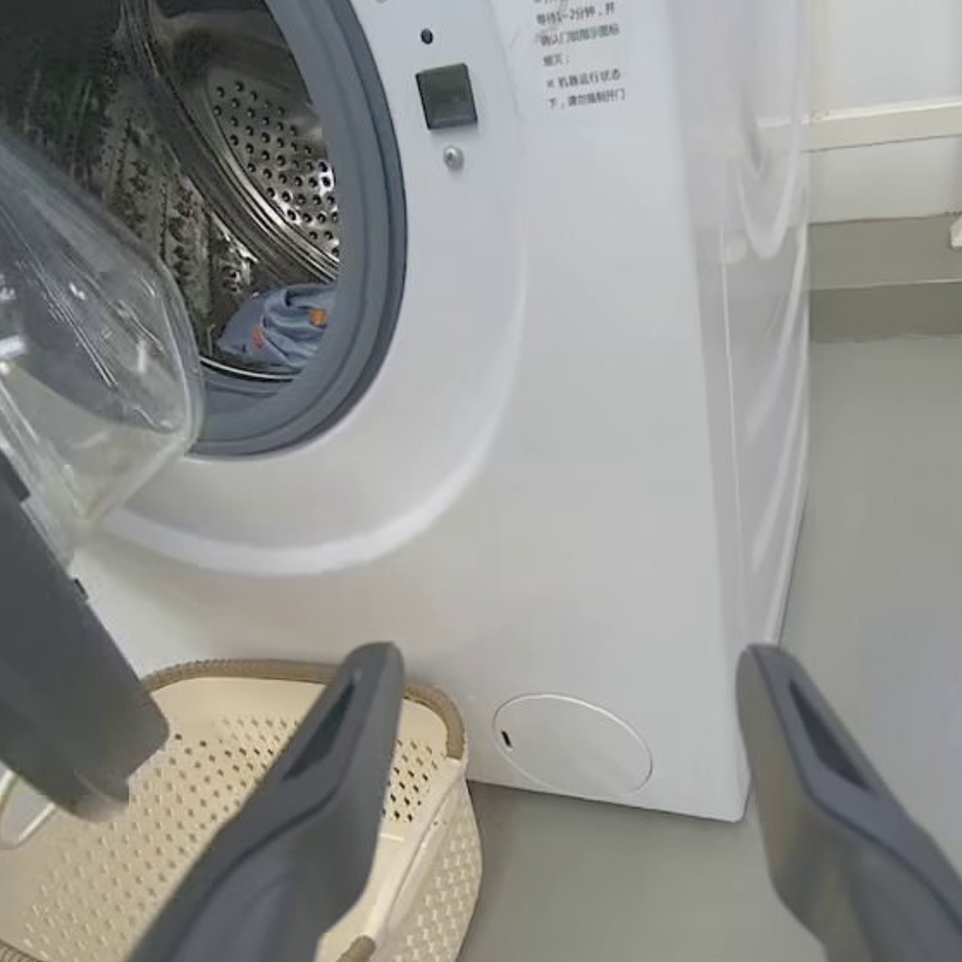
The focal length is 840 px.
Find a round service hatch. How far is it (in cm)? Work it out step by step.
Location: (572, 746)
Opposite edges: (496, 734), (651, 758)
Apparent size = √((651 - 496)² + (758 - 734)²) = 157 px
True size ≈ 10.3 cm
Distance from the camera = focal length × true size / apparent size = 840 × 10.3 / 157 = 55.1 cm
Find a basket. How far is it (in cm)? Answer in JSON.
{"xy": [150, 847], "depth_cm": 59.8}
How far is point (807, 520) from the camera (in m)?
0.82
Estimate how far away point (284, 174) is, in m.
0.69
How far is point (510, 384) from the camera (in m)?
0.38
